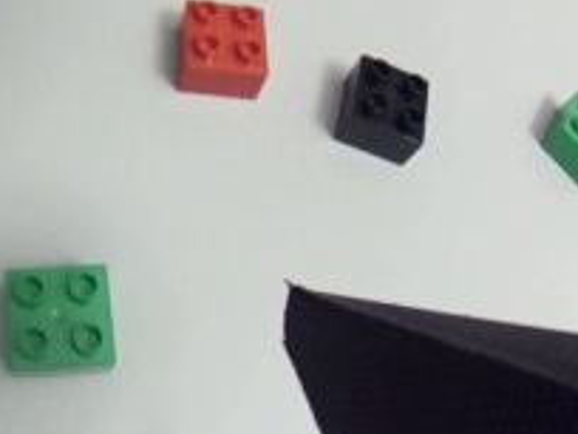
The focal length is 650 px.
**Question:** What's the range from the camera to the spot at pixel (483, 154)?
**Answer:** 27.9 cm

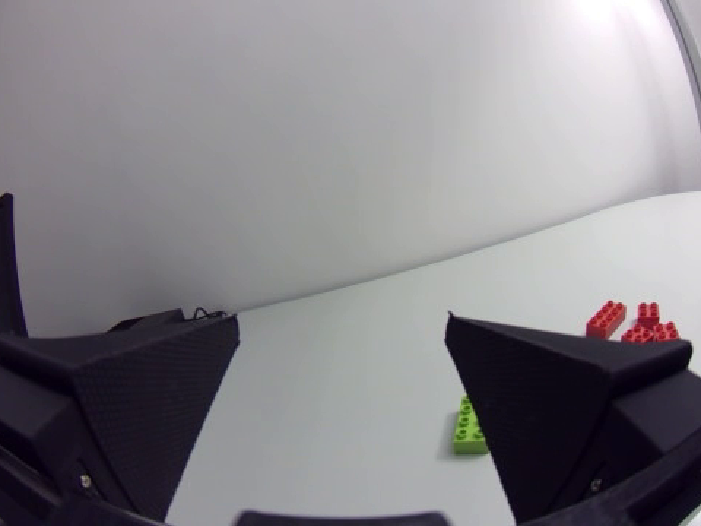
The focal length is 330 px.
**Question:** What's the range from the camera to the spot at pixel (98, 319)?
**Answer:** 84.6 cm

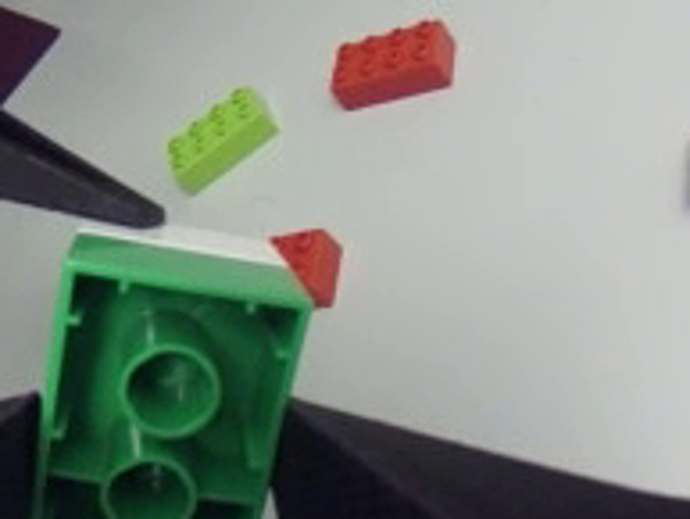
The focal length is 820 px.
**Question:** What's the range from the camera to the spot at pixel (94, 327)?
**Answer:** 10.3 cm

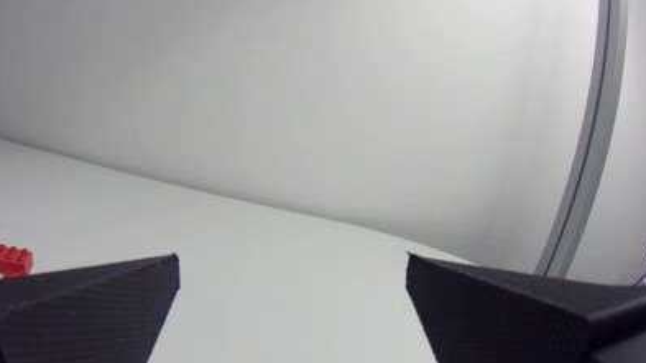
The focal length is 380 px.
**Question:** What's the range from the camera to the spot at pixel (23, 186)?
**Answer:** 51.6 cm

